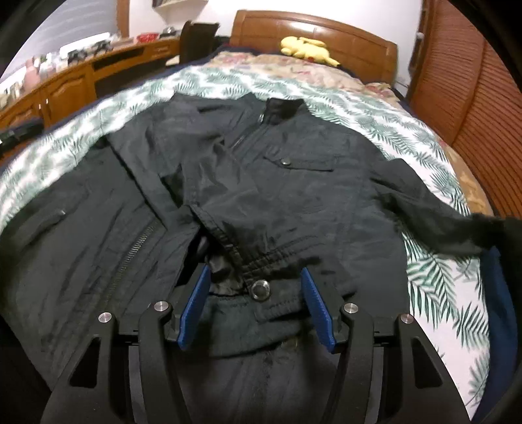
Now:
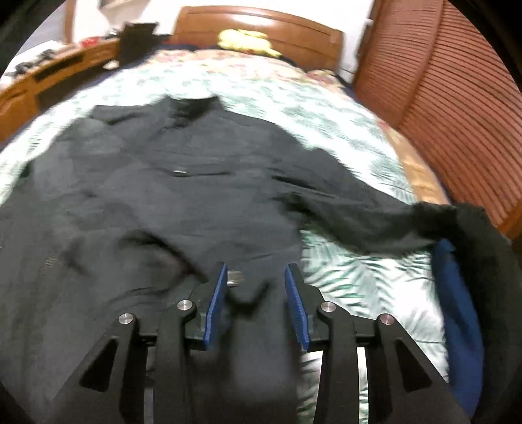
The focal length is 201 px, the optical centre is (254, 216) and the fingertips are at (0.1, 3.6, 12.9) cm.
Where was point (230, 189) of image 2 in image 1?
[337, 185]
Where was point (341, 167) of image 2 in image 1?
[417, 177]
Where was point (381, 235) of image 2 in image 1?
[449, 237]
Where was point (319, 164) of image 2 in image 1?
[403, 172]
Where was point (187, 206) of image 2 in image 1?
[297, 194]
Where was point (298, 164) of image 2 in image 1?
[387, 170]
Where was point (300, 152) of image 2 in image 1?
[386, 160]
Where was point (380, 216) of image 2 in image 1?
[449, 220]
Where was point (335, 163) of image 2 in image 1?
[414, 173]
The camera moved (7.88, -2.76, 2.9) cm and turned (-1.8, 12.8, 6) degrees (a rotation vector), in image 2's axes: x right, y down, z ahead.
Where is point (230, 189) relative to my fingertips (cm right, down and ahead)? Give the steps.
Same point in image 1: (337, 185)
Lens distortion: too large to triangulate
Estimated depth ≈ 24.5 cm
Right of the camera = (x - centre x) * depth / focal length = (230 - 254) * 24.5 / 201 = -2.9 cm
Down from the camera = (y - centre y) * depth / focal length = (189 - 216) * 24.5 / 201 = -3.3 cm
Offset = (right, down, depth) - fingertips = (-2.9, -3.3, 24.5) - (0.1, 3.6, 12.9) = (-3.0, -6.9, 11.6) cm
Between the fingers? no
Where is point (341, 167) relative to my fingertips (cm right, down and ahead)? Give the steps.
Same point in image 1: (417, 177)
Lens distortion: too large to triangulate
Estimated depth ≈ 29.2 cm
Right of the camera ≈ 13.8 cm
Down from the camera ≈ -7.8 cm
Offset = (right, down, depth) - fingertips = (13.8, -7.8, 29.2) - (0.1, 3.6, 12.9) = (13.7, -11.4, 16.3) cm
Between the fingers? no
